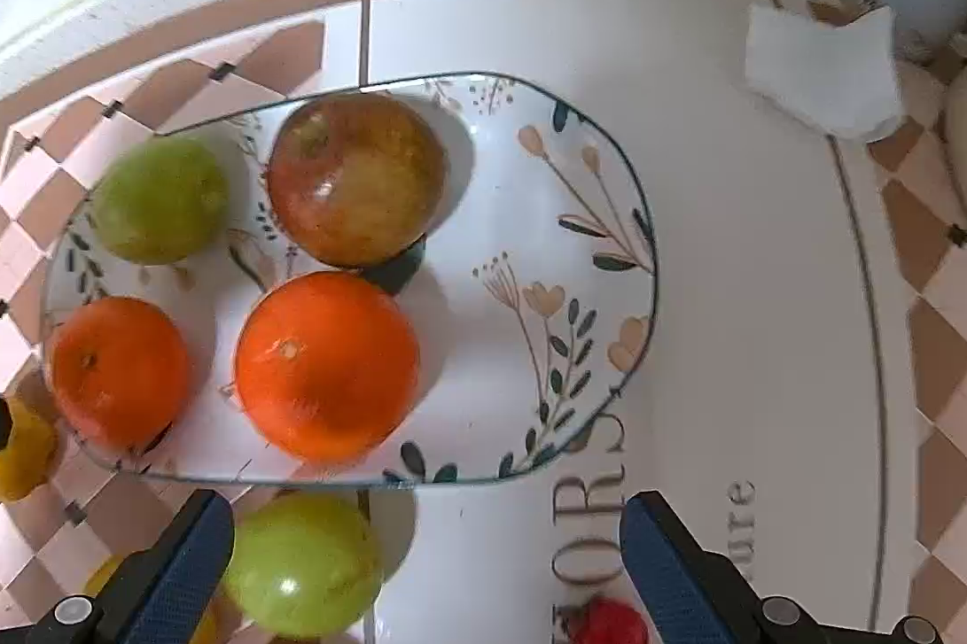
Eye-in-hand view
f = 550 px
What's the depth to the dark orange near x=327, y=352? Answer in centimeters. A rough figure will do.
16 centimeters

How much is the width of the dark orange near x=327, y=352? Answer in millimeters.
60 millimeters

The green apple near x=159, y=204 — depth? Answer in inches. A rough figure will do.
8 inches

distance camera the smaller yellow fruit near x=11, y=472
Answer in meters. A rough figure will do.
0.21 meters

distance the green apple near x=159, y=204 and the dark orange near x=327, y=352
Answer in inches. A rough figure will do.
4 inches

